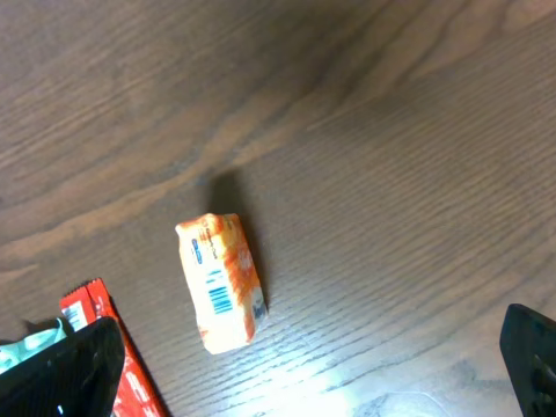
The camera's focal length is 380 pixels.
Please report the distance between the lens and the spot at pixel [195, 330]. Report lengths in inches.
Approximately 10 inches.
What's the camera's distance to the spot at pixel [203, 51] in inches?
Approximately 10 inches.
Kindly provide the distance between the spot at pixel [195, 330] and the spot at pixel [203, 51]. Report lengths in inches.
Approximately 8 inches.
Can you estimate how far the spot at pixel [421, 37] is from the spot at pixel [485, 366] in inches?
Approximately 9 inches.
